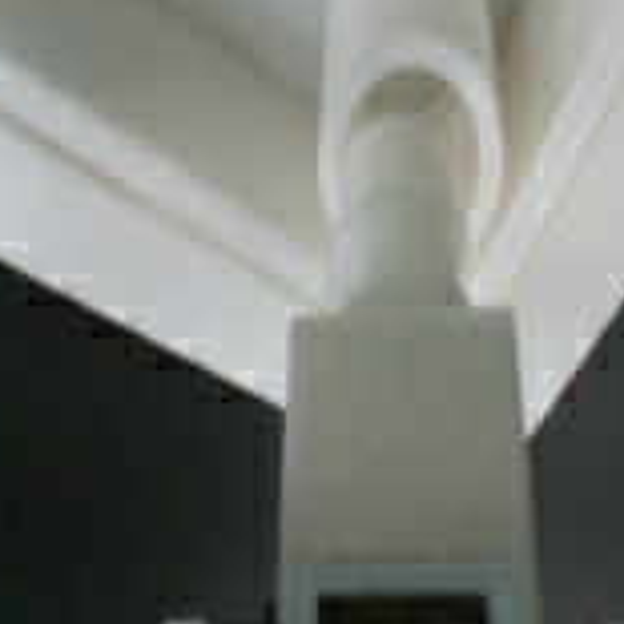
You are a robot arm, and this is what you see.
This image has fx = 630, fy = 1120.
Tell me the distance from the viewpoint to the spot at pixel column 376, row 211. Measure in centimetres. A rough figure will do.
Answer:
It's 9cm away.
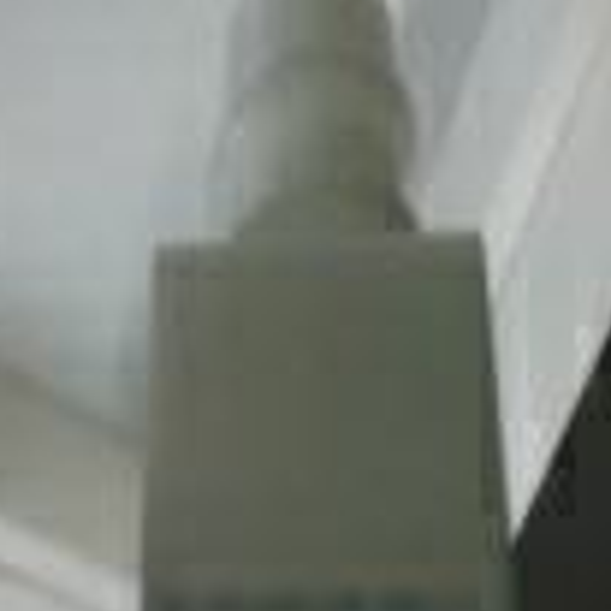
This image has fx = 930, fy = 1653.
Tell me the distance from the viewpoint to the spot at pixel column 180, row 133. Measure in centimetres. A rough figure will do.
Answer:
It's 18cm away.
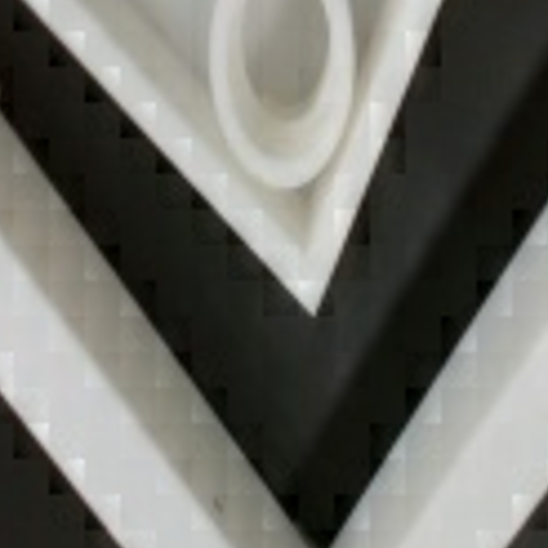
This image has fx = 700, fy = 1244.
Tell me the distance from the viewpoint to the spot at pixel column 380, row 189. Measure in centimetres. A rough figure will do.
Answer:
It's 19cm away.
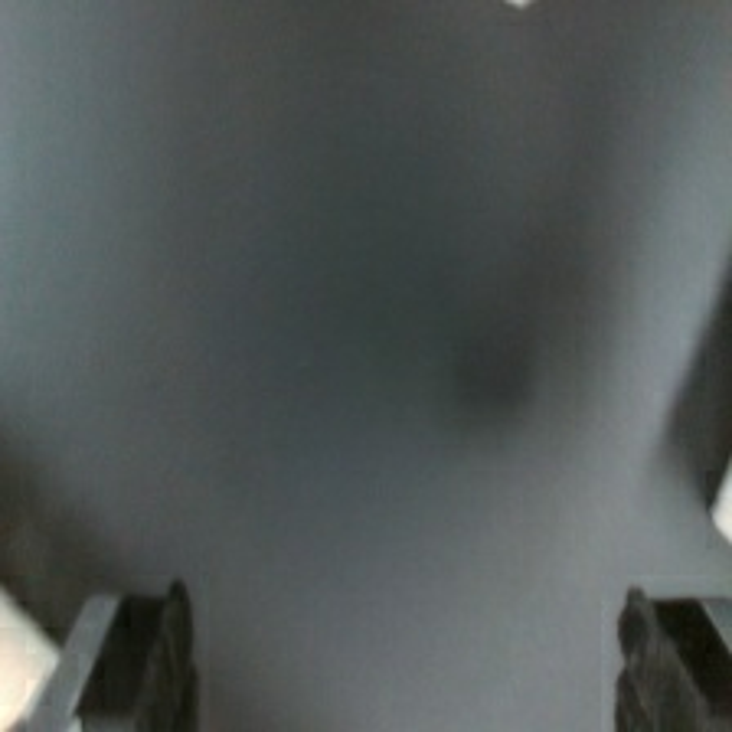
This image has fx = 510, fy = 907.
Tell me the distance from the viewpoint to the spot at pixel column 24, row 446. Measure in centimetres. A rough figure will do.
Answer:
It's 12cm away.
